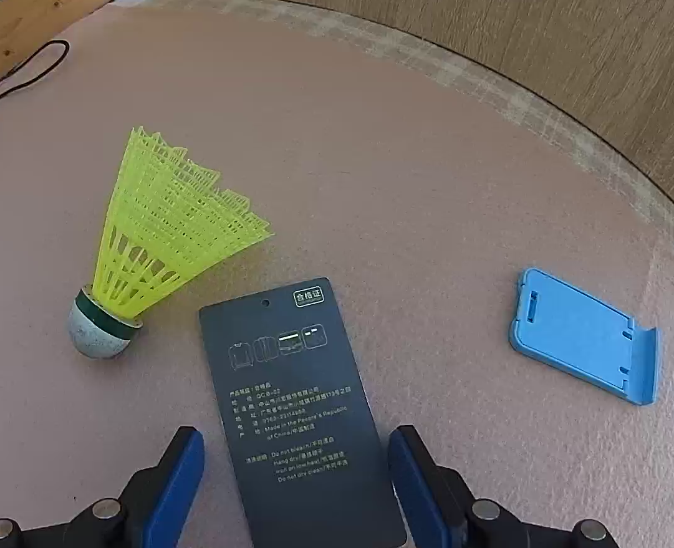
Query: Find the depth of the dark rectangular printed card seen at column 302, row 420. Roughly is fine. Spell it out.
Result: Twelve centimetres.
Query: Looking at this photo, would you say the surface at column 381, row 77 is nearer to the camera than the pink felt table covering seen at column 418, row 202?
Result: No.
Query: how far between the pink felt table covering seen at column 418, row 202 and the surface at column 288, row 463
Roughly is fine. Spell it out.
Result: Twelve centimetres.
Query: Where along the depth axis is the surface at column 516, row 335, counting from the camera? Roughly is fine. Spell it out.
Result: Thirteen centimetres.
Query: Quick one: depth of the light blue plastic phone stand seen at column 586, row 339? Roughly is fine. Spell it out.
Result: Thirteen centimetres.
Query: Need the closer of the surface at column 240, row 282 and the surface at column 288, row 463 to the camera.
Result: The surface at column 288, row 463.
Query: What's the camera depth reading for the surface at column 491, row 361? Roughly is fine. Spell it out.
Result: Thirteen centimetres.
